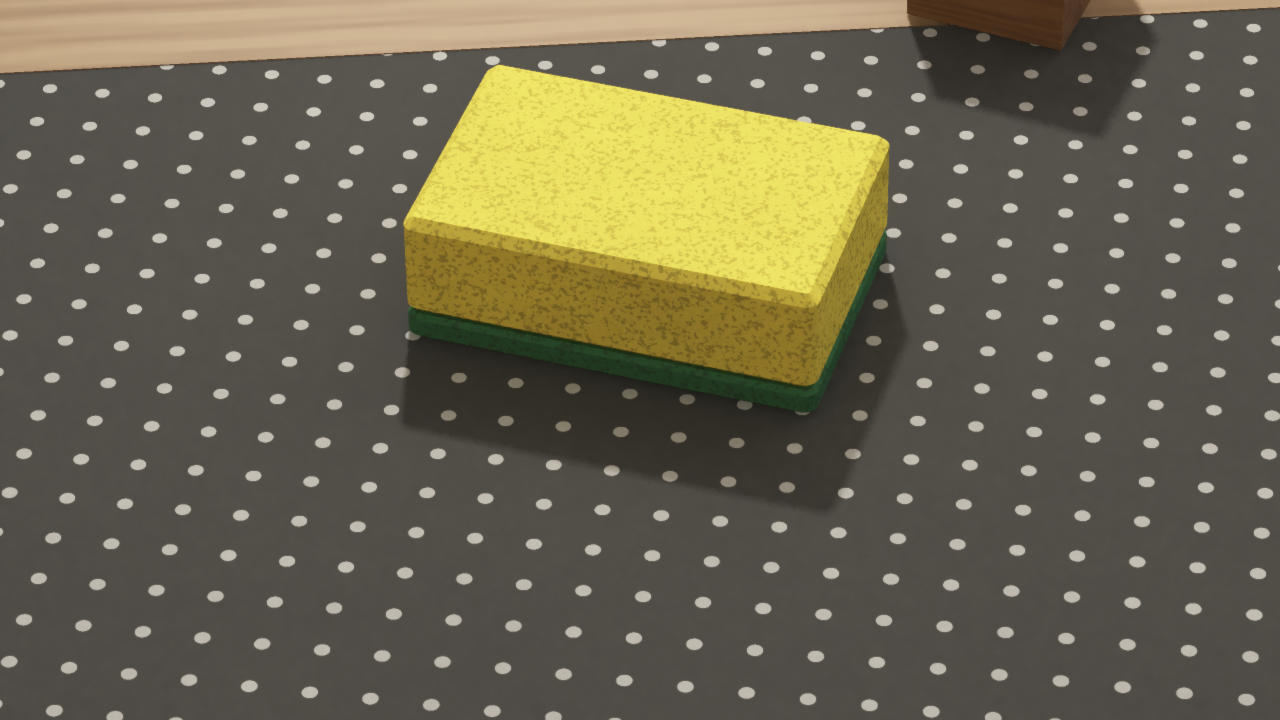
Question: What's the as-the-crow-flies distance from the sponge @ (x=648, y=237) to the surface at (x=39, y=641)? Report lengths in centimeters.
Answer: 14.4 centimeters

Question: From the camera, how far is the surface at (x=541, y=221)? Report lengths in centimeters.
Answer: 99.9 centimeters

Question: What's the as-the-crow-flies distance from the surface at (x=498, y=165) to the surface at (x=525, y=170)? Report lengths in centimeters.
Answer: 0.6 centimeters

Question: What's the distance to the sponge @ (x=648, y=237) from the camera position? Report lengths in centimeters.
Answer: 99.5 centimeters

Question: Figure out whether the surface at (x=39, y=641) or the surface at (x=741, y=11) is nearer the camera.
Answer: the surface at (x=39, y=641)

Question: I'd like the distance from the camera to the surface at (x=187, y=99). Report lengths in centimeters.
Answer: 107.9 centimeters

